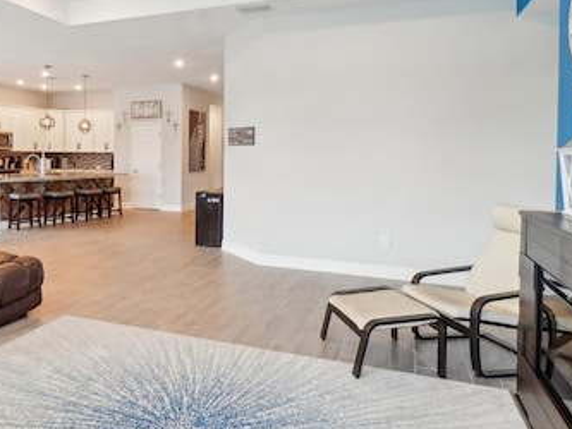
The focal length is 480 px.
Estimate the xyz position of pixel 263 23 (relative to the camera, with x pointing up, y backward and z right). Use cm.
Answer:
(219, -545, -27)

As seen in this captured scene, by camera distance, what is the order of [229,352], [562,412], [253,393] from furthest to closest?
[229,352] > [253,393] > [562,412]

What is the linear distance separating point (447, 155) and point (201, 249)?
10.2 feet

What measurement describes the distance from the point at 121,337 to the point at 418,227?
10.7 ft

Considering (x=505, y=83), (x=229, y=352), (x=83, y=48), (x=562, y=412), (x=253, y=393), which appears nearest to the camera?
(x=562, y=412)

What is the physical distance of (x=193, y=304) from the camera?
4.04 meters

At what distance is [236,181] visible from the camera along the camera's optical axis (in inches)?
239

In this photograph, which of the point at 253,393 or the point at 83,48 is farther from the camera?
the point at 83,48

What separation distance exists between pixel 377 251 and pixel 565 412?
129 inches

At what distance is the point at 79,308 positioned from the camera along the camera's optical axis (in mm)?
3711

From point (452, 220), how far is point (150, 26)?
4.00m

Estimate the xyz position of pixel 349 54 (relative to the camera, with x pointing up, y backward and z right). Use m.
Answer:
(1.71, -5.27, 0.63)

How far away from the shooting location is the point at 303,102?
544 cm

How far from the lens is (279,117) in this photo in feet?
18.2

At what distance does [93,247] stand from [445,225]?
13.7 ft

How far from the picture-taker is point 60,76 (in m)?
8.96

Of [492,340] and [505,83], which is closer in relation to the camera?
[492,340]

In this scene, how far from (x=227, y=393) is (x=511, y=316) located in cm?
167

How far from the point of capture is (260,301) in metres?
4.26

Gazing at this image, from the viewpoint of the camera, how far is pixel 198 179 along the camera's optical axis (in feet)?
36.7

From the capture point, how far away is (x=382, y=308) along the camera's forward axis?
3140mm

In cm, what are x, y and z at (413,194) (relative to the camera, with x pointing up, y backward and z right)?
(22, -527, 122)

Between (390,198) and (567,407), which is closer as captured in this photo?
(567,407)
